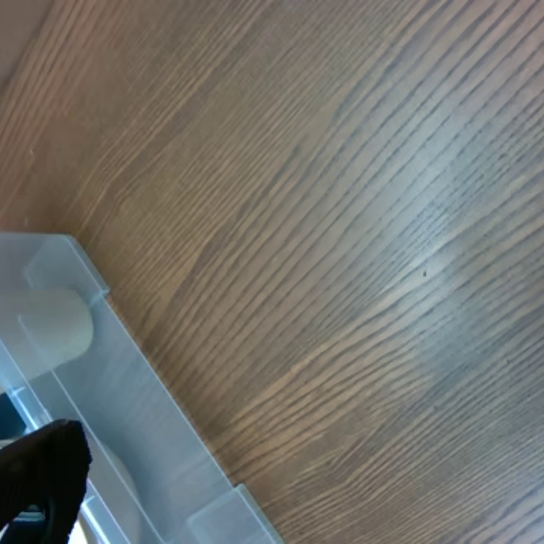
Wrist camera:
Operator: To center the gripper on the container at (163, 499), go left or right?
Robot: Left
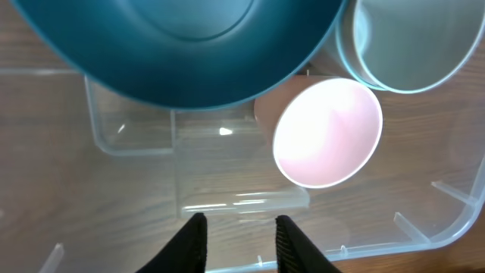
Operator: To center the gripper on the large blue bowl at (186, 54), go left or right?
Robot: Left
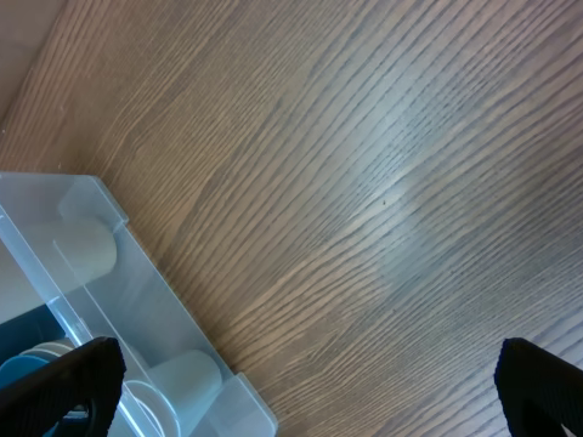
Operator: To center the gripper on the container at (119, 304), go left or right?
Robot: Left
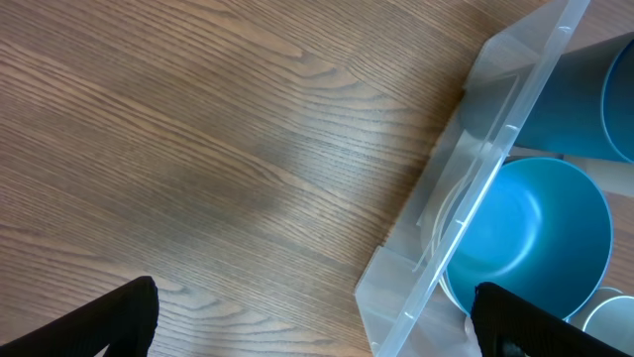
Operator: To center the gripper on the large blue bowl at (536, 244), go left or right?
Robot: Right
